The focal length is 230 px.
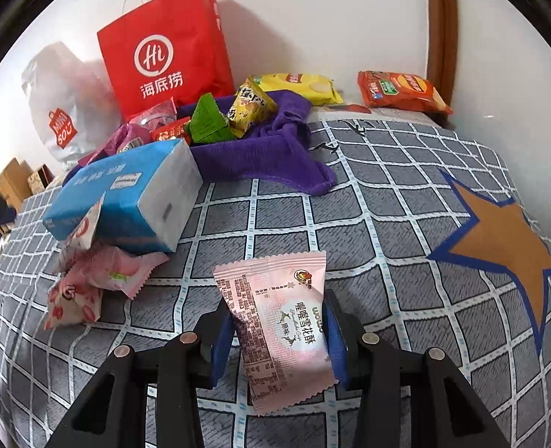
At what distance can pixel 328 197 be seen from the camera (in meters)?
0.18

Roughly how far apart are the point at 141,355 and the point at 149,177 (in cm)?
11.0

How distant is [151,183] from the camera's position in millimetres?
132

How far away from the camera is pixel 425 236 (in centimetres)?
13.8

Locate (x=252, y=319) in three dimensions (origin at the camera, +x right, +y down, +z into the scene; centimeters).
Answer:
(-1.0, 4.2, 9.5)

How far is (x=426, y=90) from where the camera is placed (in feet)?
1.07

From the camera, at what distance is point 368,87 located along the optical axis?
0.35m

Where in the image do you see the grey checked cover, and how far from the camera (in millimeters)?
(386, 225), 149 millimeters

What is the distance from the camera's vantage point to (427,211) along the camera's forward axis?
0.508ft

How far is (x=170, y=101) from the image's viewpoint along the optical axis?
1.100 feet

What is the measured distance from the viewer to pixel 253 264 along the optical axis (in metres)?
0.10

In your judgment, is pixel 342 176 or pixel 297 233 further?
pixel 342 176

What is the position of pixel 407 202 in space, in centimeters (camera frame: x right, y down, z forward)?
(10.8, -1.9, 16.5)

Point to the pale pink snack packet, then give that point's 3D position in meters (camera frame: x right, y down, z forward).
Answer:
[286, 317], at (0.005, 0.041, 0.094)

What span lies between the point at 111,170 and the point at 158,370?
0.543ft

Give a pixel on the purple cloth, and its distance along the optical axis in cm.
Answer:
[260, 158], 19.2 cm

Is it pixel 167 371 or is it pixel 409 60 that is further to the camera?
pixel 409 60

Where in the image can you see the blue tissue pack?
(134, 192)

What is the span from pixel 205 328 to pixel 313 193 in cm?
13.3

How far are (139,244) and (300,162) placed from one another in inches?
5.58

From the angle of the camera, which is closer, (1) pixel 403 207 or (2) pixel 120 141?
(1) pixel 403 207
